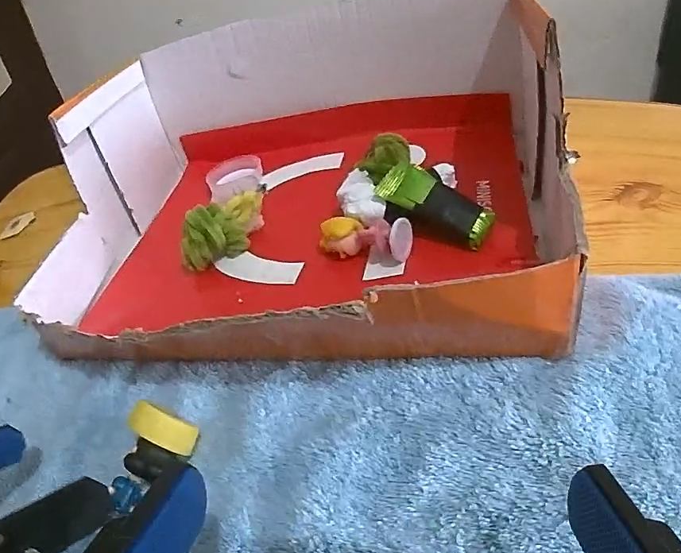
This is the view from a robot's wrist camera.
<question>Is pixel (160,509) nearer the camera than pixel (566,396) is?</question>
<answer>yep</answer>
<question>is pixel (59,343) closer than 20 inches to the camera</question>
<answer>yep</answer>
<question>Pixel (169,27) is how far from the camera?</question>
<answer>Its depth is about 48.6 inches.</answer>
<question>Find the difference in distance from the camera, pixel (149,26) versus pixel (330,125).</question>
<answer>About 34.9 inches.</answer>
<question>From where this photo was taken, how far away is pixel (190,337)?</question>
<answer>Depth: 7.3 inches.</answer>
<question>What is the distance between pixel (330,125) and pixel (169,27), measured point to point?</question>
<answer>Best guess: 46.6 inches.</answer>
